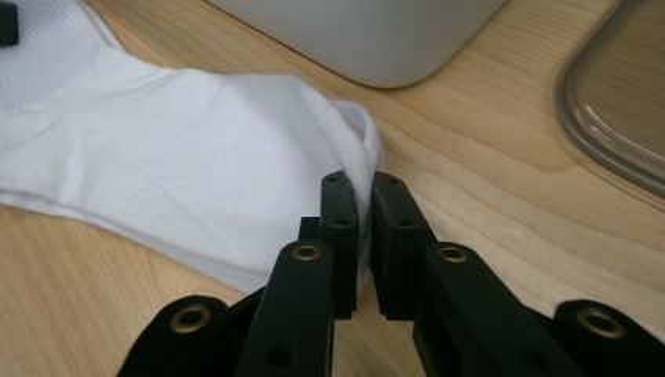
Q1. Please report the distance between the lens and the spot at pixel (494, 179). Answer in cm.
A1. 12.5cm

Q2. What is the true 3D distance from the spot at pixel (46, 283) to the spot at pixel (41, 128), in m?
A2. 0.085m

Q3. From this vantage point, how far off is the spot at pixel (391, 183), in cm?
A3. 9.6cm

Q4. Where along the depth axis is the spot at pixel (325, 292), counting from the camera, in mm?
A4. 60mm

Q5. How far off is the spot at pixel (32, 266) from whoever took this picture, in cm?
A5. 13.9cm

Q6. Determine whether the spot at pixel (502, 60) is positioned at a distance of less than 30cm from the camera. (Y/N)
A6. Y

